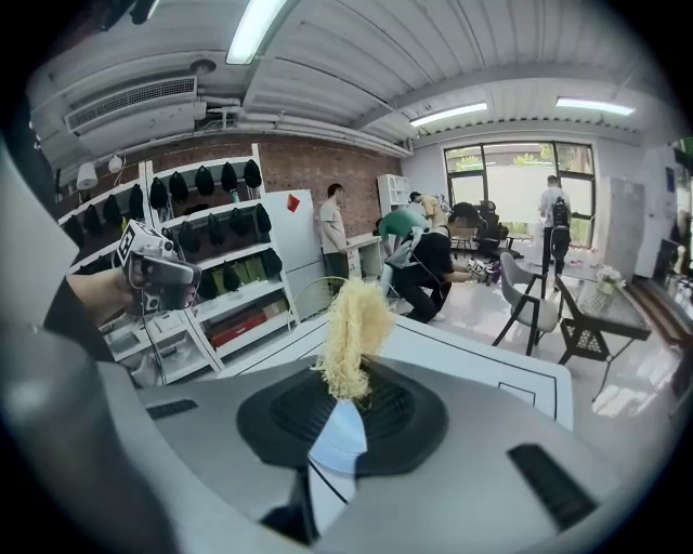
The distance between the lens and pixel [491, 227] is 2.0 metres.
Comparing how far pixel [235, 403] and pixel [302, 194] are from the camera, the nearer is pixel [235, 403].
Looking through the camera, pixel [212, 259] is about 1.2 metres away.
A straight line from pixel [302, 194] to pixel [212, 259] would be 1.1 metres long.
